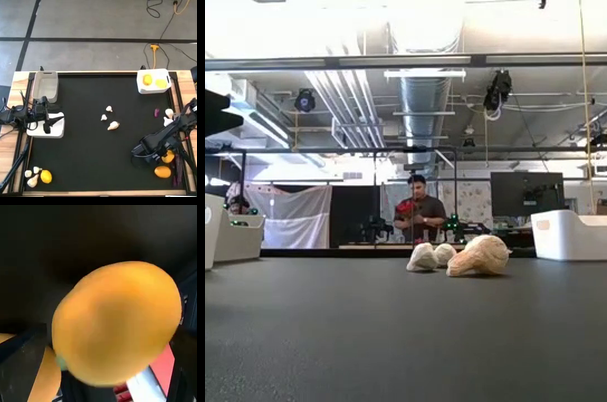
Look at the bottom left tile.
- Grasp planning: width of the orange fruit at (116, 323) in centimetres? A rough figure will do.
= 7
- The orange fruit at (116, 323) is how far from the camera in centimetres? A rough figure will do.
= 8
